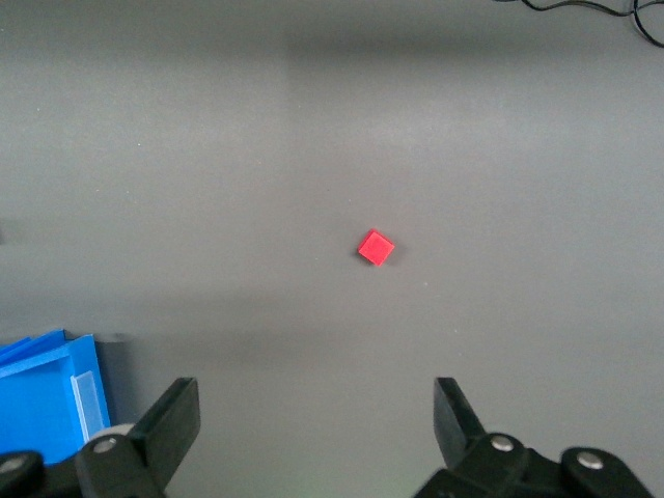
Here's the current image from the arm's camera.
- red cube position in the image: (376,248)
